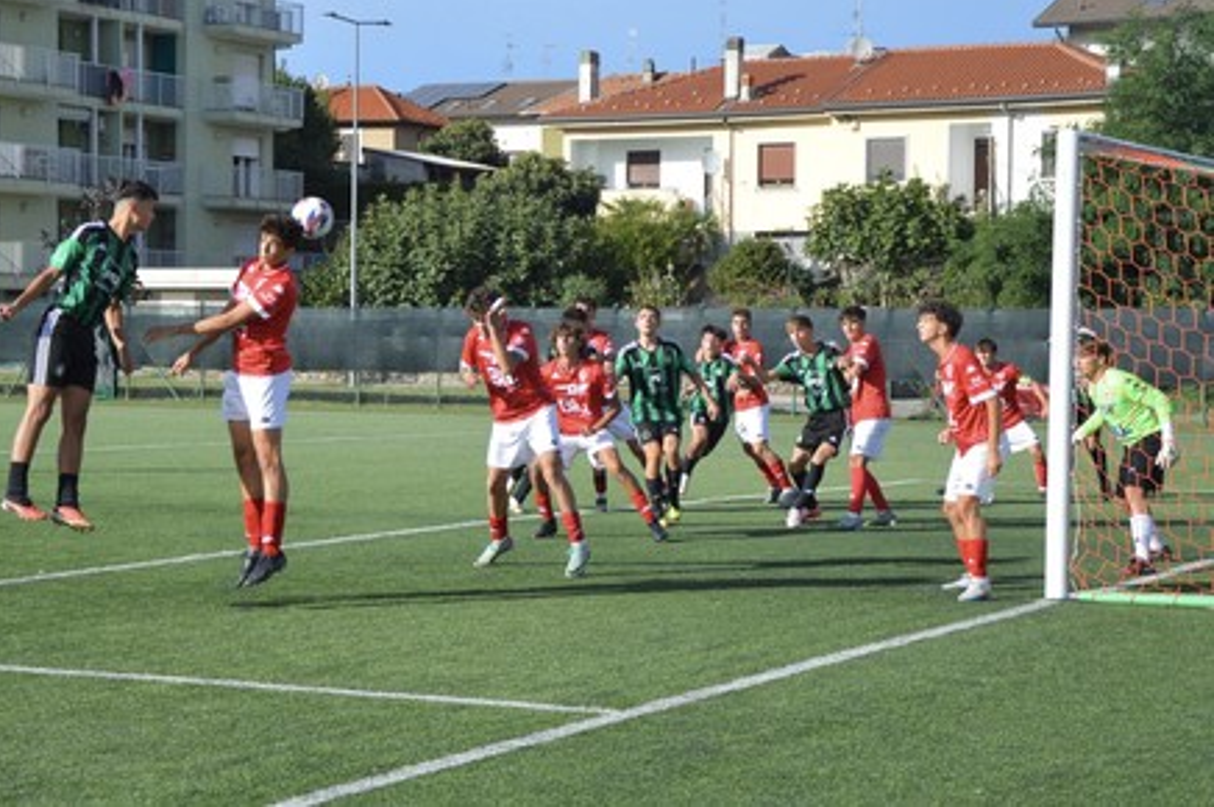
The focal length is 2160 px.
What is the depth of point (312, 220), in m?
12.227
